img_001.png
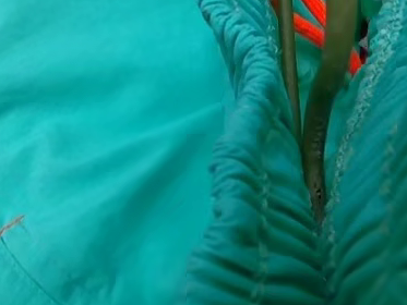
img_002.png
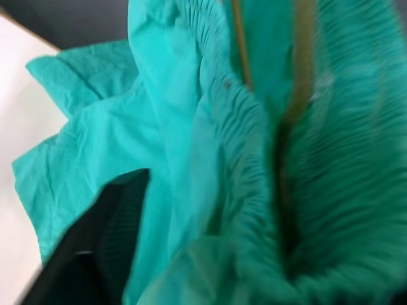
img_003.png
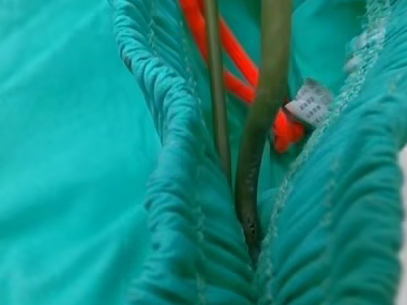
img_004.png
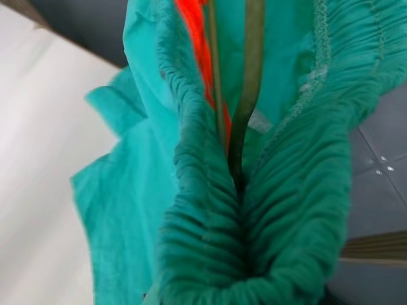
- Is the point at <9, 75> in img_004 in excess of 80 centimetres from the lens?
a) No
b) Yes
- a) No
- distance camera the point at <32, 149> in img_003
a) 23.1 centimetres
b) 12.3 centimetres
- a) 23.1 centimetres
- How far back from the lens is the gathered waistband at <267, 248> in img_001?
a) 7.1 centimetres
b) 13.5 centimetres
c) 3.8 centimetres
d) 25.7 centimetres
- a) 7.1 centimetres
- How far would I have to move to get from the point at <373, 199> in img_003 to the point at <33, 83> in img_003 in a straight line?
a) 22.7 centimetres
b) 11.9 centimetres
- a) 22.7 centimetres
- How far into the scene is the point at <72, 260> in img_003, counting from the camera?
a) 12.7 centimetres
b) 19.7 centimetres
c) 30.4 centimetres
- b) 19.7 centimetres
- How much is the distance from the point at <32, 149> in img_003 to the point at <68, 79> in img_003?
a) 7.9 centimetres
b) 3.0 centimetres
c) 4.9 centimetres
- c) 4.9 centimetres
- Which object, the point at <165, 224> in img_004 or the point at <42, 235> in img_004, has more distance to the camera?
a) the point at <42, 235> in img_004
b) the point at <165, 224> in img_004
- a) the point at <42, 235> in img_004
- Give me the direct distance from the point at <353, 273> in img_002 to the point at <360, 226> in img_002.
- 1.2 centimetres
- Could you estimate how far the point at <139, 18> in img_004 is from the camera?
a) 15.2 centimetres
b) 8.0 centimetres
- a) 15.2 centimetres
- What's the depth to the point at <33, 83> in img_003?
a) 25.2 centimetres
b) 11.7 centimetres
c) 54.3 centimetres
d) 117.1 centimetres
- a) 25.2 centimetres
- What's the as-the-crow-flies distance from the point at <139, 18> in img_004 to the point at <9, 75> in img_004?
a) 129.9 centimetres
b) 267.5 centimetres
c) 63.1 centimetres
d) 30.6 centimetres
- d) 30.6 centimetres
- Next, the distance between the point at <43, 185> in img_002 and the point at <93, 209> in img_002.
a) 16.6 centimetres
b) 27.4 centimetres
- a) 16.6 centimetres
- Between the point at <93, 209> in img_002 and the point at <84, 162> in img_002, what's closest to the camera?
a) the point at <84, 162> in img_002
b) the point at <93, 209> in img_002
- b) the point at <93, 209> in img_002
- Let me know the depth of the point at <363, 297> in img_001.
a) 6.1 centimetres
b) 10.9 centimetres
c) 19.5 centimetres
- a) 6.1 centimetres
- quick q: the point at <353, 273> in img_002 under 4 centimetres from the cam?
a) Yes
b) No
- b) No
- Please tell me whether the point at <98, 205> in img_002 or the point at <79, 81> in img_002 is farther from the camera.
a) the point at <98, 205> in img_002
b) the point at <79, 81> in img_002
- b) the point at <79, 81> in img_002
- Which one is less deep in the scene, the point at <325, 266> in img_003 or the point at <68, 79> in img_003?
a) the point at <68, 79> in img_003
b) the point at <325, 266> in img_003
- b) the point at <325, 266> in img_003
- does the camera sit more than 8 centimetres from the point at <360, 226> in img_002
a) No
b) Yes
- a) No
